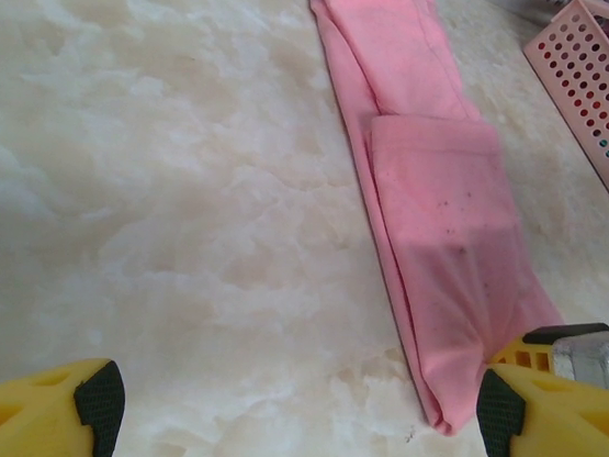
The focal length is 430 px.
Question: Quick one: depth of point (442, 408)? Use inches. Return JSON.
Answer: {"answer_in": 9.7}

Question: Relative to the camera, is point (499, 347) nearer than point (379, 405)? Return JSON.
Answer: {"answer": false}

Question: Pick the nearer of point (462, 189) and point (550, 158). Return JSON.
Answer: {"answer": "point (462, 189)"}

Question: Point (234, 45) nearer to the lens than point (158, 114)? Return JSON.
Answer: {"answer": false}

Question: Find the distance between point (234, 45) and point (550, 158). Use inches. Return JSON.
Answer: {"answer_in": 14.7}

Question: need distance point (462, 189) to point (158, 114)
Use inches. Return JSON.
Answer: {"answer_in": 8.8}

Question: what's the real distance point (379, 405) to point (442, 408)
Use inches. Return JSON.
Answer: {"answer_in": 1.6}

